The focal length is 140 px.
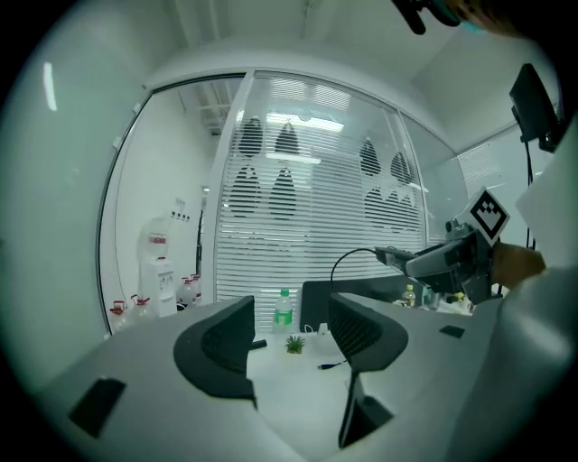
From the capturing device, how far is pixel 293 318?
526 millimetres

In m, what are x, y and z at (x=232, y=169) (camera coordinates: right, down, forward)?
(-0.276, -0.297, 0.591)

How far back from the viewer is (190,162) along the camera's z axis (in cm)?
180.0

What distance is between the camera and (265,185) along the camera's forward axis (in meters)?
0.61

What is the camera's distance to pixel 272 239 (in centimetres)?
58.0

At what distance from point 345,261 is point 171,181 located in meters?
2.17

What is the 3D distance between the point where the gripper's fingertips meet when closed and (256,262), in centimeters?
47.5

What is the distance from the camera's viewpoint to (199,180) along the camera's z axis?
7.165ft

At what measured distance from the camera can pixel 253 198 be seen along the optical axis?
592 mm

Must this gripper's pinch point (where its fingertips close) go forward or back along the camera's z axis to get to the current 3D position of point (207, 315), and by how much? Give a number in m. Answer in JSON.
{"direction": "back", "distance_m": 0.055}

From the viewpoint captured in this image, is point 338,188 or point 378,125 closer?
point 338,188

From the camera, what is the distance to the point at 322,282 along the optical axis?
0.52 m

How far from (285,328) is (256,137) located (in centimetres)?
87.9

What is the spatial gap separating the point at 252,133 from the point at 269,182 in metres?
0.31

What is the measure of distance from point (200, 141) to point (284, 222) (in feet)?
8.79

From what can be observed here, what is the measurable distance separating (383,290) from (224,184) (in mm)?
901

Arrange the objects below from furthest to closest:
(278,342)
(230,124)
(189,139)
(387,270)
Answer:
(189,139) > (387,270) > (230,124) > (278,342)

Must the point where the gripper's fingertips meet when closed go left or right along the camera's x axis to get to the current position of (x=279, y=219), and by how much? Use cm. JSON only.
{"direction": "left", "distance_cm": 5.5}

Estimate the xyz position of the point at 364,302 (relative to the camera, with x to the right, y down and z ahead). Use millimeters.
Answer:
(43, 42, 68)

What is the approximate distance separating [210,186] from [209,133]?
2880mm

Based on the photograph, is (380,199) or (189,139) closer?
(380,199)

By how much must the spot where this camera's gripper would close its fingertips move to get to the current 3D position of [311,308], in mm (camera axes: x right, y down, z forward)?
(78, 263, 400)

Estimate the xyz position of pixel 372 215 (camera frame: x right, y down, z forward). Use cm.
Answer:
(45.1, -8.6, 67.8)

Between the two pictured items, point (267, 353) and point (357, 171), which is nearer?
point (267, 353)

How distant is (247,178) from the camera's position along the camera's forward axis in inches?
23.60

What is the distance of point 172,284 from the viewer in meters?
1.22

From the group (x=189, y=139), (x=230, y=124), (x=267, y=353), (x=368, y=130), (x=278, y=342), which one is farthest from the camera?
(x=189, y=139)
